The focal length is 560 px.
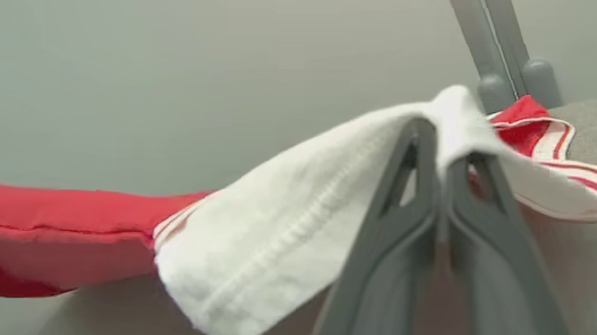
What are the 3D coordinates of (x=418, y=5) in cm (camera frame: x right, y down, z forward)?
(13.6, -18.5, 61.3)

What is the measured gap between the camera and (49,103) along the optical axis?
860 mm

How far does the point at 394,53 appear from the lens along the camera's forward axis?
0.661m

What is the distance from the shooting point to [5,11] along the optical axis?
2.545 feet

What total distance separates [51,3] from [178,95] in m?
0.188

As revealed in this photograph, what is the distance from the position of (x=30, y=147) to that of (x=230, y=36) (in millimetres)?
407

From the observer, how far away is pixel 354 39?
66.1 centimetres

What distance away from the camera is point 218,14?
0.687 meters

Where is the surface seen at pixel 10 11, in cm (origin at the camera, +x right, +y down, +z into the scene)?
(-36.2, -20.1, 77.3)

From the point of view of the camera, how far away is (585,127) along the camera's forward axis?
0.343 m

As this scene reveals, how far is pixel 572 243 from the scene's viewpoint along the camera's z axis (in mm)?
275

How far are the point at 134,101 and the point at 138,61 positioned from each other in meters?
0.067

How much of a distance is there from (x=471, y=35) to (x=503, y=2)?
0.177 feet

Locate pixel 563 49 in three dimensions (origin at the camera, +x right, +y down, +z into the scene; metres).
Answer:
(0.308, -0.135, 0.598)

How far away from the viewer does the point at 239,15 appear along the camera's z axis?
0.679 m

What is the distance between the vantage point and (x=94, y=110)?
844mm
